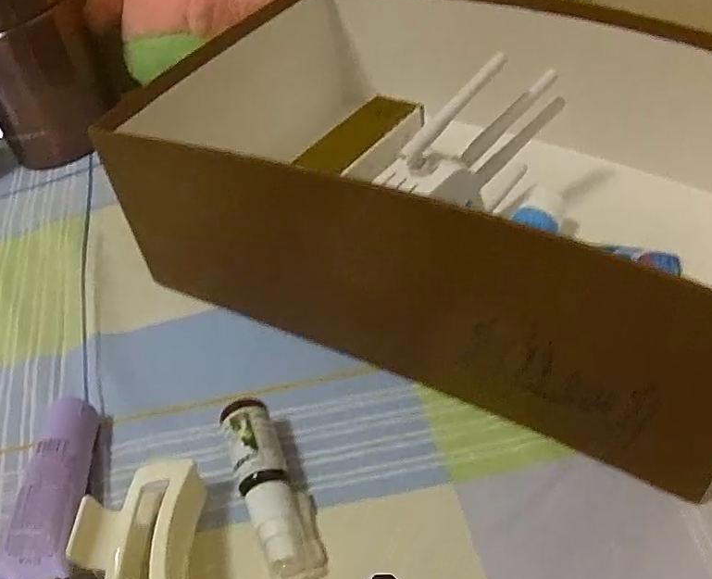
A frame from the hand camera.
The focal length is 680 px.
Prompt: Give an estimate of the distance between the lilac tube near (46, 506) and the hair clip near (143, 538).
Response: 5.5 centimeters.

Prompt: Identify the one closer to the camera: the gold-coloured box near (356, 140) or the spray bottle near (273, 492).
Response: The spray bottle.

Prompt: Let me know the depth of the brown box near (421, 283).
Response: 29.2 centimeters.

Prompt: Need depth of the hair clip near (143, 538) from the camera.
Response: 26.9 centimeters.

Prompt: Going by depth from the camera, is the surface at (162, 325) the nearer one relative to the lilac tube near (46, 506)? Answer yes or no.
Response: No.

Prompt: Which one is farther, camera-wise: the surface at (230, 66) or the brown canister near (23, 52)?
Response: The brown canister near (23, 52).

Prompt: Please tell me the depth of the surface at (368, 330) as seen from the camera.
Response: 33.8 centimeters.

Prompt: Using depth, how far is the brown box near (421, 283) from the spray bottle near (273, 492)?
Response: 10.8 centimeters.

